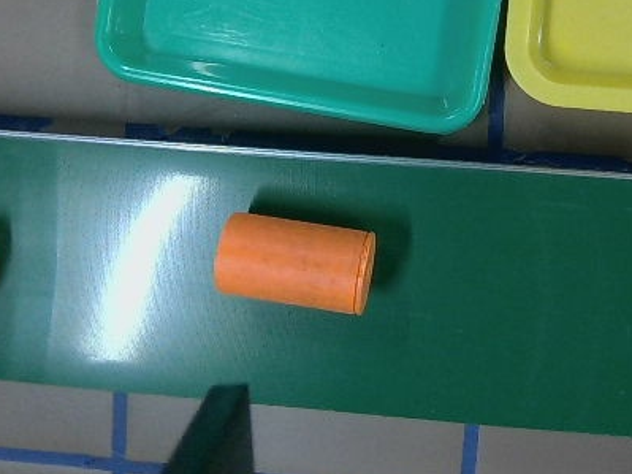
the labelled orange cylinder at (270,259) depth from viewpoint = 16.0 in
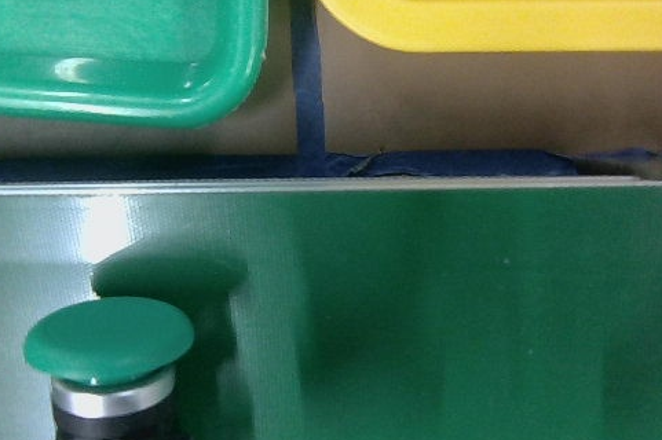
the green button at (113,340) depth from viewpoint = 6.1 in
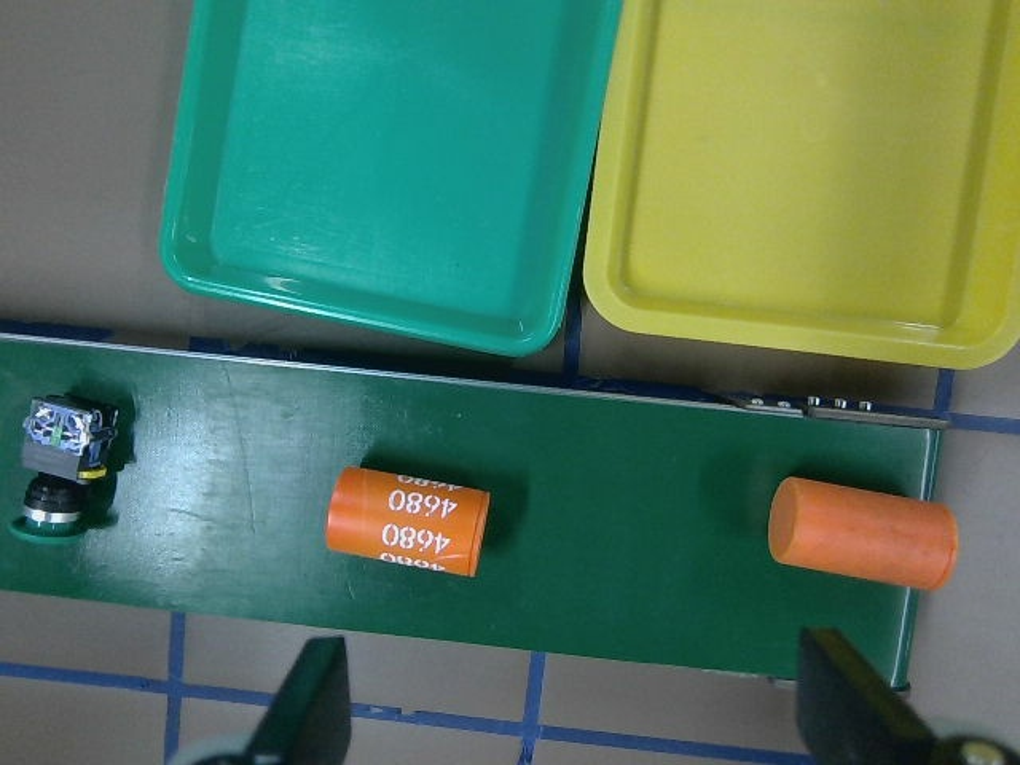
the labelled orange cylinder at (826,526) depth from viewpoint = 15.3 in
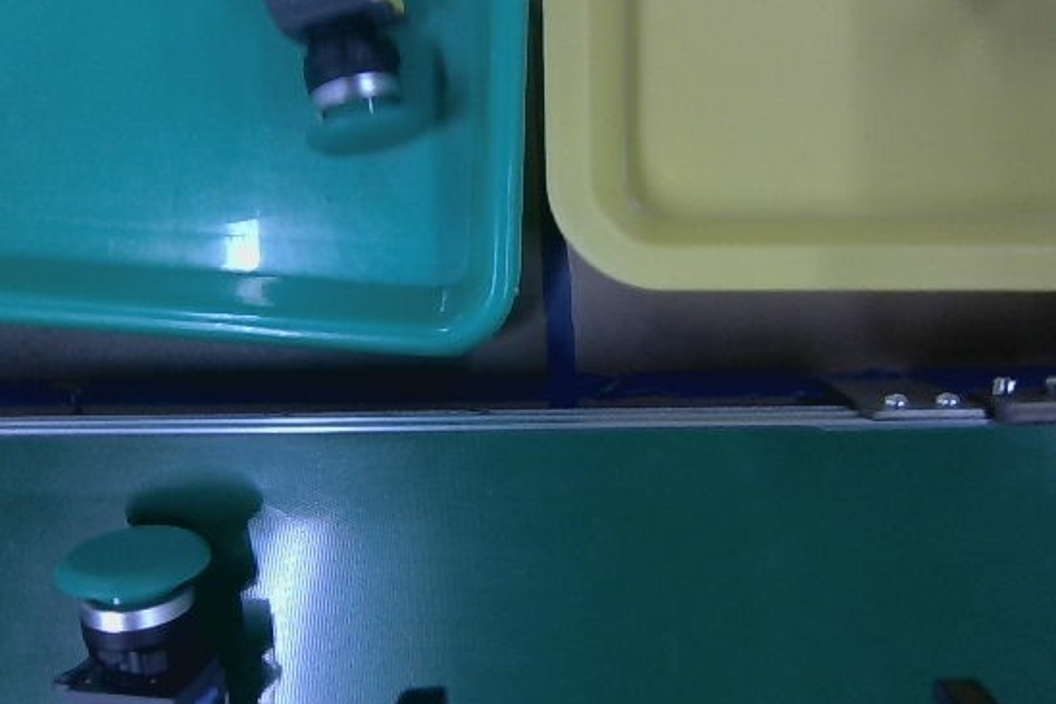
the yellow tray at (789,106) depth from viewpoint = 11.7 in
